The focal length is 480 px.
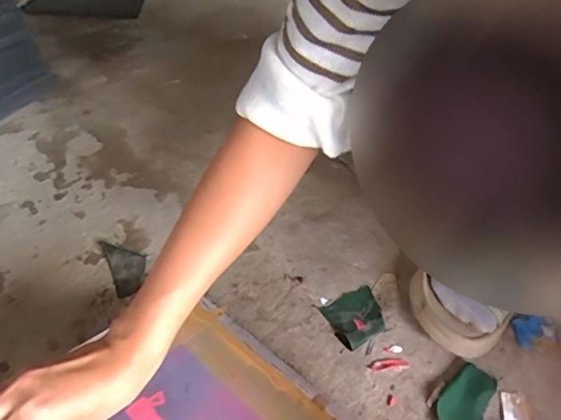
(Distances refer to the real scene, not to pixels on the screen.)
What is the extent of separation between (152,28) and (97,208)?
1.493ft

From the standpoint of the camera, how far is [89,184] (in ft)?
2.137

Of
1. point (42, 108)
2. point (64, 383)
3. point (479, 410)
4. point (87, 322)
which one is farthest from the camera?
point (42, 108)

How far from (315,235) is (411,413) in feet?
0.735

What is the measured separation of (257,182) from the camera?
353mm

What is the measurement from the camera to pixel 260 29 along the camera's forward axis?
3.048ft

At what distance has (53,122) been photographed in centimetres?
73.4

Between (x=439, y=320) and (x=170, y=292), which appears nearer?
(x=170, y=292)

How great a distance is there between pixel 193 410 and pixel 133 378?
83mm

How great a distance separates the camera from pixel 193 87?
790 millimetres

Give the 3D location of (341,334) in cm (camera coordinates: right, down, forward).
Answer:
(6.6, 13.4, 51.7)

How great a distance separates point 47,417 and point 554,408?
444 mm

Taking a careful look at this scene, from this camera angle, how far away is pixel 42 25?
35.51 inches

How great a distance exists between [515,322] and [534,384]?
0.065 metres

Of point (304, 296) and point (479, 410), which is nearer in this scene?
point (479, 410)

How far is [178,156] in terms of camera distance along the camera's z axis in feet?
2.242

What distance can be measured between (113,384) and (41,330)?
0.752 feet

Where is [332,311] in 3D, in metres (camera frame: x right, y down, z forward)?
(0.058, 0.113, 0.532)

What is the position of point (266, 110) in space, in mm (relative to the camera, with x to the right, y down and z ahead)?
(-9, -67, 324)

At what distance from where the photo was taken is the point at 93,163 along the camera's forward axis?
2.226 ft

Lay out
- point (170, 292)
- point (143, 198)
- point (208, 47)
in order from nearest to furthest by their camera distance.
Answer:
point (170, 292)
point (143, 198)
point (208, 47)

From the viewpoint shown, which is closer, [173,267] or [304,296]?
[173,267]

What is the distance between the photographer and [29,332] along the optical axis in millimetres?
510
